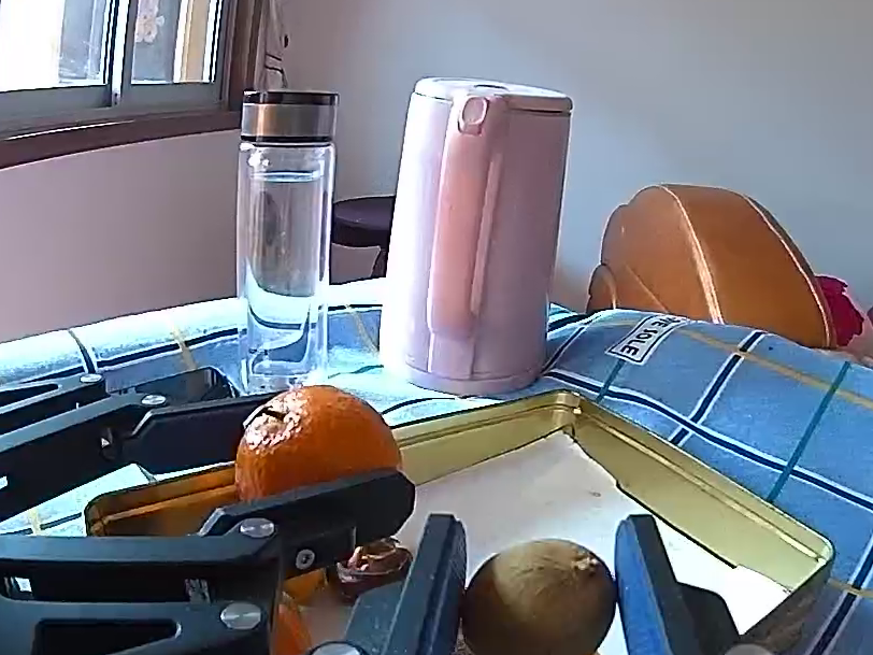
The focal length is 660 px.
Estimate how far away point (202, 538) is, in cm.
11.5
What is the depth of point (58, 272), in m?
1.243
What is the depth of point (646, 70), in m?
2.304
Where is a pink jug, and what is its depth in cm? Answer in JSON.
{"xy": [482, 150], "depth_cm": 38.1}
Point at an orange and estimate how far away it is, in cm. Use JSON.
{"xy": [309, 437], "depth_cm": 15.6}
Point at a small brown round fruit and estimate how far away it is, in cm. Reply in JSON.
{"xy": [541, 607], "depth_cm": 10.8}
